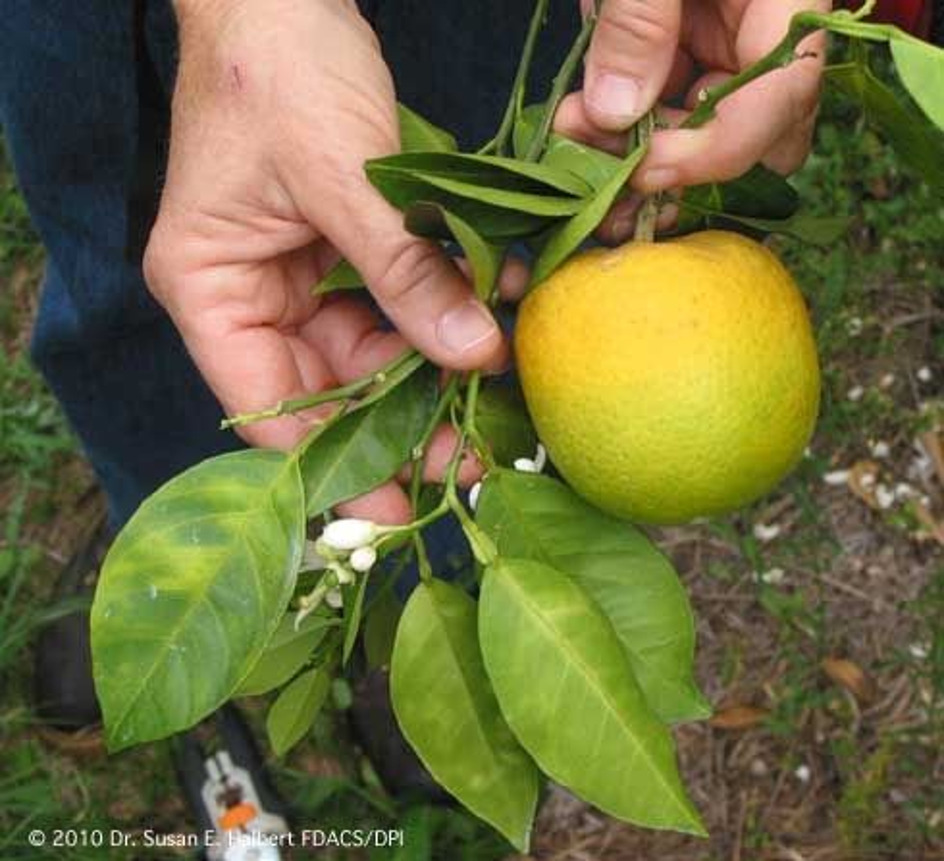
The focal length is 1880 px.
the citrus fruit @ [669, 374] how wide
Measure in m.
0.080
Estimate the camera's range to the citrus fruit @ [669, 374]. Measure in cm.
49.1
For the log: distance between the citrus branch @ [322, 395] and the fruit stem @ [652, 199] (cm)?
10.9
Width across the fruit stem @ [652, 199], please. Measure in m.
0.005
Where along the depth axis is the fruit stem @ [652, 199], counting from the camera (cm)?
53.5
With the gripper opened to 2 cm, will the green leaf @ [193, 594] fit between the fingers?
no
